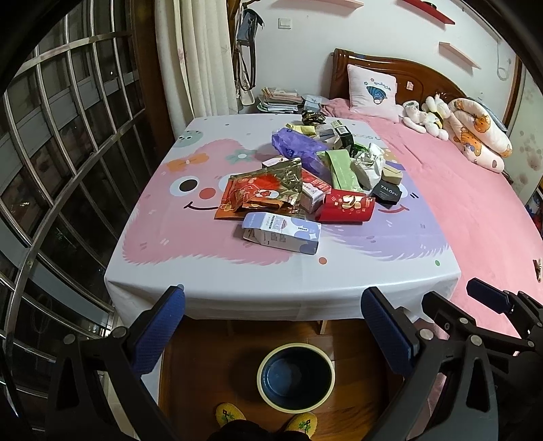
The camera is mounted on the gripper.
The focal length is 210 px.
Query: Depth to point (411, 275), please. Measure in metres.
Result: 0.284 metres.
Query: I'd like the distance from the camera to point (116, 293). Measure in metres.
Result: The camera is 0.290 metres from point (116, 293).
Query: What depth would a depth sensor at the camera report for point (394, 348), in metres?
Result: Point (394, 348) sits about 0.066 metres away.
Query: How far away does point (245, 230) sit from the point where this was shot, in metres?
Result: It's 0.333 metres away.
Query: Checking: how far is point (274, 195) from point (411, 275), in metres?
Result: Straight line: 0.268 metres.
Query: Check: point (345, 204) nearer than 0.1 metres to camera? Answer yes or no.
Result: No.
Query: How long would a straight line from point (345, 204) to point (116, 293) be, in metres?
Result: Somewhere around 0.430 metres.
